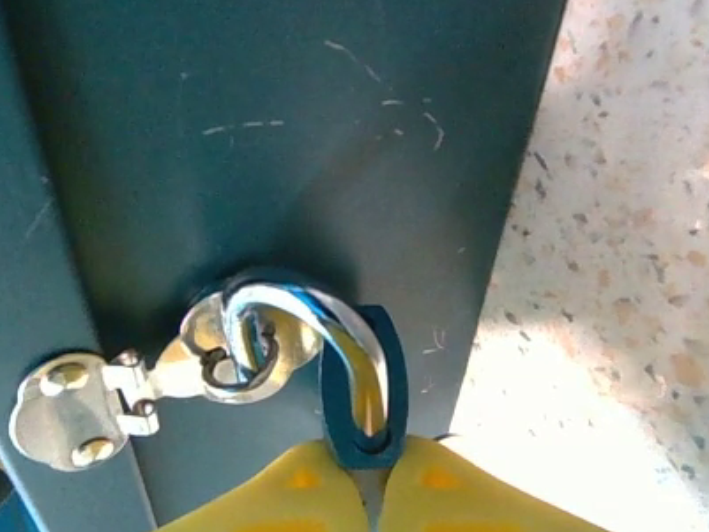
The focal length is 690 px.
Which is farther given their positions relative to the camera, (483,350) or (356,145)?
(483,350)

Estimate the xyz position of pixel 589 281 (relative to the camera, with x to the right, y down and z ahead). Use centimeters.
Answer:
(3.1, 0.2, 9.1)

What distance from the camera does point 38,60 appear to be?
0.062 m

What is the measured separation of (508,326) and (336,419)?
1.47 inches

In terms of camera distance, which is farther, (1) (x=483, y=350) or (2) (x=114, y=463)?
(1) (x=483, y=350)

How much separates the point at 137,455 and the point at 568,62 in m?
0.082

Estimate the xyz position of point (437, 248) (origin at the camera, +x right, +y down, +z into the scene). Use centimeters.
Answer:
(1.2, -0.3, 10.1)

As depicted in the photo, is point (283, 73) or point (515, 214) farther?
point (515, 214)

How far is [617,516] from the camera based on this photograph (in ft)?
0.327

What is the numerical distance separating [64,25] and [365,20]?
0.029 meters

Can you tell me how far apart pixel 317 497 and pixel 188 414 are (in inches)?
1.30

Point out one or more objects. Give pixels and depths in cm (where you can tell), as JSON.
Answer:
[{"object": "thin silvery shackle", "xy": [368, 405], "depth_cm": 8.7}, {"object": "silver hasp ring", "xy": [232, 343]}]

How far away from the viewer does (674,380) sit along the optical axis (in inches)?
3.21

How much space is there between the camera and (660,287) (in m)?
0.079

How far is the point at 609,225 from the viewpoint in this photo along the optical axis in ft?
0.275

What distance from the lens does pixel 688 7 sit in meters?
0.065

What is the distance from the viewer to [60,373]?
0.085 meters

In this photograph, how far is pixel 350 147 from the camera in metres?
0.082
